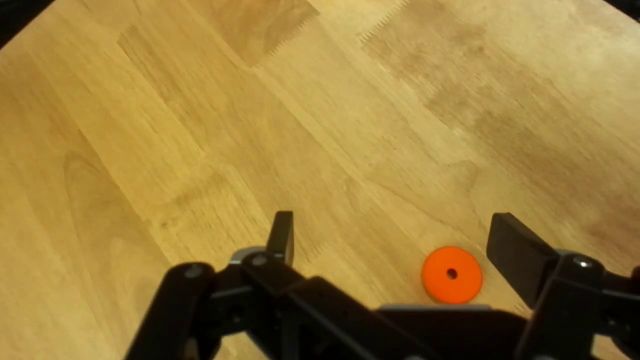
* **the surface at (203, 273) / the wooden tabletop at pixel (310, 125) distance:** 20.7 cm
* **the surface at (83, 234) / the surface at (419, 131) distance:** 29.8 cm
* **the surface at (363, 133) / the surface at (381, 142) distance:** 1.6 cm
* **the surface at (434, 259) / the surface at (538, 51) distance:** 17.2 cm
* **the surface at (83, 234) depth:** 32.2 cm
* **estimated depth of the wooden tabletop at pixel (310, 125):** 29.8 cm
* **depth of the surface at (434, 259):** 24.5 cm
